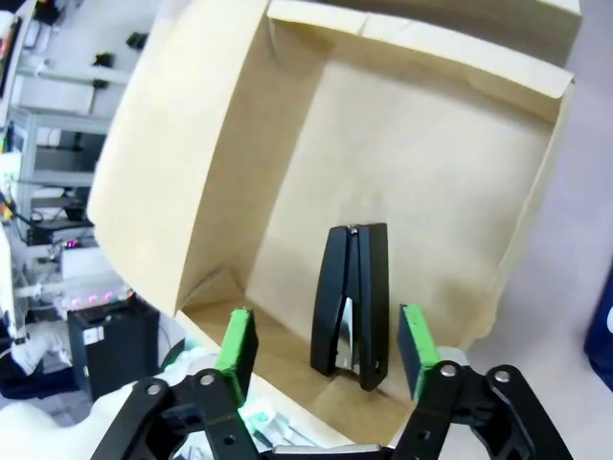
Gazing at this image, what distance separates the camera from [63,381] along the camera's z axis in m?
1.852

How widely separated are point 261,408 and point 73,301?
1.650 metres

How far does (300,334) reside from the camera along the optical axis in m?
0.291

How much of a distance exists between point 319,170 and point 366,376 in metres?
0.158

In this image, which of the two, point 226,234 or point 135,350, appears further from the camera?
point 135,350

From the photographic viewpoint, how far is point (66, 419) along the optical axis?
1779mm

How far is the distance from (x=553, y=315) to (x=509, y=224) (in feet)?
0.230

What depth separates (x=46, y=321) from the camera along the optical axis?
1.621m

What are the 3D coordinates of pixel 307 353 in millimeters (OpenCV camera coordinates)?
(1, 94, 271)

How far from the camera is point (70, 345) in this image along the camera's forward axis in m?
1.540

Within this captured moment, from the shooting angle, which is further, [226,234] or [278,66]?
[226,234]

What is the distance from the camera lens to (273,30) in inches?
7.89

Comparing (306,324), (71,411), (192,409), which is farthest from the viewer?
(71,411)

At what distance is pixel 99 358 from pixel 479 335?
1.847 m

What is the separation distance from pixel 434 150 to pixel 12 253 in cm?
190.5

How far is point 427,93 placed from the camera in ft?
0.721

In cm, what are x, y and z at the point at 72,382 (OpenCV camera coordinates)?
(-163.6, 102.0, 190.4)

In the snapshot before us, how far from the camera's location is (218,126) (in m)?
0.211

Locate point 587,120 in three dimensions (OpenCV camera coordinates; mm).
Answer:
(183, -76, 166)

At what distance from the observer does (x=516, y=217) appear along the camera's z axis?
197 millimetres

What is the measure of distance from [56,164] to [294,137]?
1849 millimetres

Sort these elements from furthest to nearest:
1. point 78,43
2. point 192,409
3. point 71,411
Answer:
point 78,43 > point 71,411 > point 192,409
